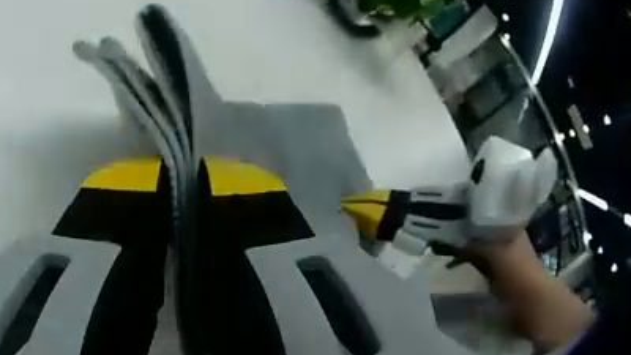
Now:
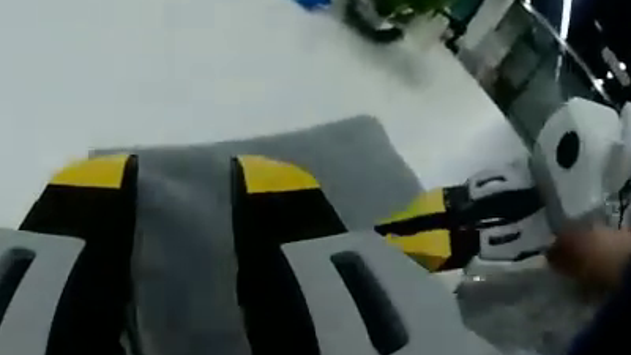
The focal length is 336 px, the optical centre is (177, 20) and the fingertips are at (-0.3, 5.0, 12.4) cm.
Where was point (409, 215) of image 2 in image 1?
[355, 198]
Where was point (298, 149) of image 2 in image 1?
[260, 121]
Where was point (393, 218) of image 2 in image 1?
[341, 198]
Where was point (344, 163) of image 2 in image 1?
[302, 143]
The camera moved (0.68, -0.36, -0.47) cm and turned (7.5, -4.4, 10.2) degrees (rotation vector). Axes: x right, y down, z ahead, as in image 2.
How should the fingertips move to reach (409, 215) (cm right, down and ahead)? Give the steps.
Match in image 1: (355, 198)
Lens distortion: too large to triangulate
Estimated depth ≈ 14.4 cm
Right of the camera ≈ 14.5 cm
Down from the camera ≈ 12.1 cm
Offset = (right, down, depth) - fingertips = (14.5, 12.1, 14.4) - (-0.3, 5.0, 12.4) = (14.8, 7.1, 2.0) cm
Between the fingers? no
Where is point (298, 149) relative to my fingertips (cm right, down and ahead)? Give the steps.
Match in image 1: (260, 121)
Lens distortion: too large to triangulate
Estimated depth ≈ 27.0 cm
Right of the camera ≈ 10.9 cm
Down from the camera ≈ 11.5 cm
Offset = (right, down, depth) - fingertips = (10.9, 11.5, 27.0) - (-0.3, 5.0, 12.4) = (11.2, 6.5, 14.6) cm
Between the fingers? no
